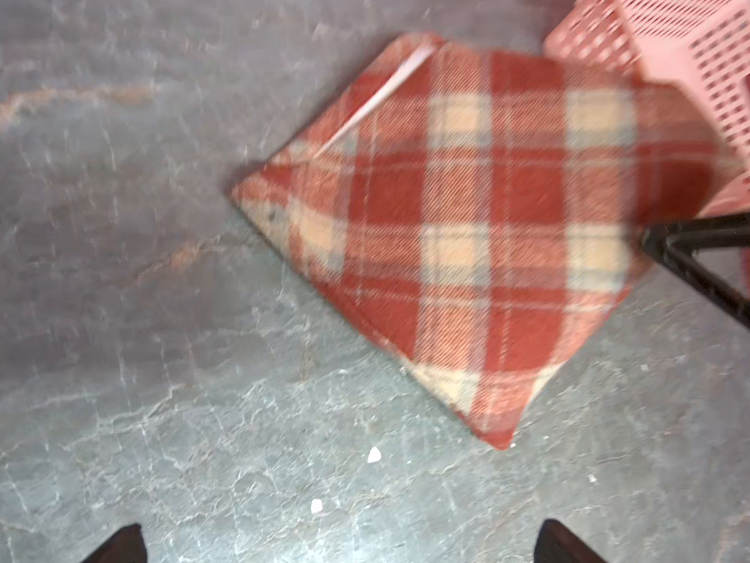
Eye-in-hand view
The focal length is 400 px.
Question: Do you know how far the fingertips are from the plaid cloth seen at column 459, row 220?
A: 127 centimetres
B: 70 centimetres
C: 21 centimetres
D: 39 centimetres
Answer: C: 21 centimetres

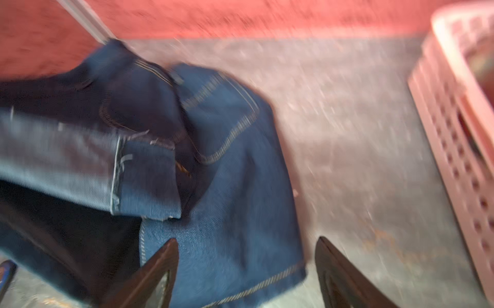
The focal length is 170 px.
Question: Do you know how far the fingertips are from the stitched hem seen at column 294, row 267?
A: 12 centimetres
B: 8 centimetres
Answer: A: 12 centimetres

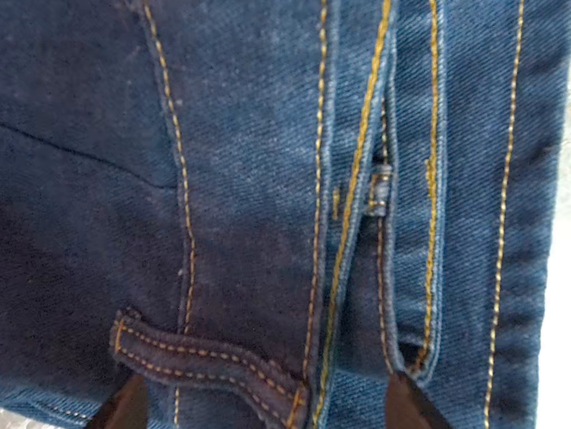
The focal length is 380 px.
Question: Do you know how far the fingertips are from the denim?
A: 6 centimetres
B: 4 centimetres
Answer: A: 6 centimetres

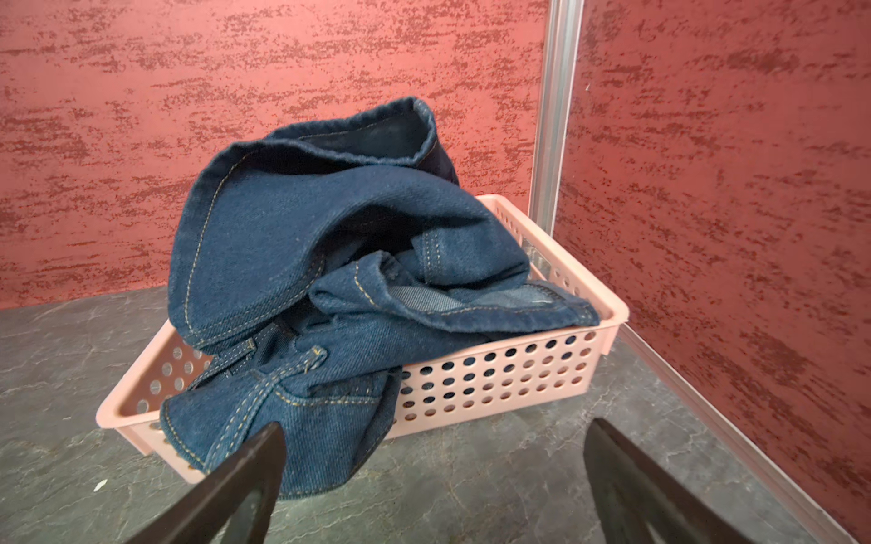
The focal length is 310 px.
Question: Do you know how far the fingertips are from the pink perforated basket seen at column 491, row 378?
A: 29 centimetres
B: 13 centimetres
Answer: B: 13 centimetres

